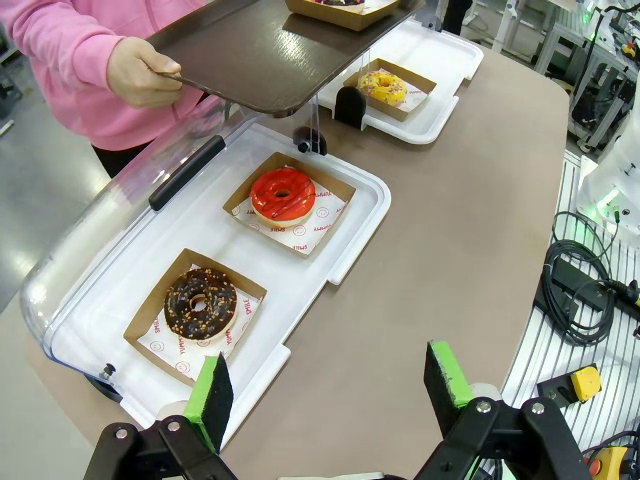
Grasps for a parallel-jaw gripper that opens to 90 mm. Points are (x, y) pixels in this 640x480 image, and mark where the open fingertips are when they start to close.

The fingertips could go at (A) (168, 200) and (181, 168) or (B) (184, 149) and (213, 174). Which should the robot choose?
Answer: B

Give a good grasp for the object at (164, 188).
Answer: [[166, 164], [197, 193]]

